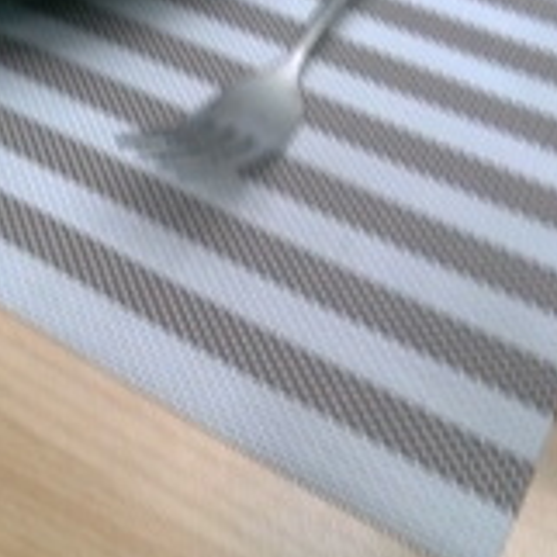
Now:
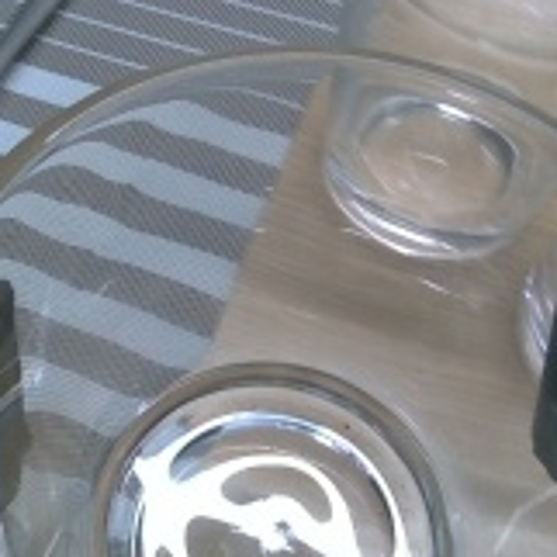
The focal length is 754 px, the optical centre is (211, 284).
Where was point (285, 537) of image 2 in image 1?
out of view
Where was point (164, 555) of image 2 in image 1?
out of view
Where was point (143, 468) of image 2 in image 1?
out of view
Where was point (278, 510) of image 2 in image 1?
out of view
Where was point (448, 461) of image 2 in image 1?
out of view
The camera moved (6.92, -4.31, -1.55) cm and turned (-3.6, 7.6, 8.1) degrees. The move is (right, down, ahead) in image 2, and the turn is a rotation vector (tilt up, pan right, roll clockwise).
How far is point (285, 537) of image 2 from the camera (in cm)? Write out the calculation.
In image 1: out of view, so can't triangulate
Depth by eye ≈ 11.9 cm
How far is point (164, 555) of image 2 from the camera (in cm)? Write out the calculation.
In image 1: out of view, so can't triangulate
Depth by eye ≈ 11.9 cm
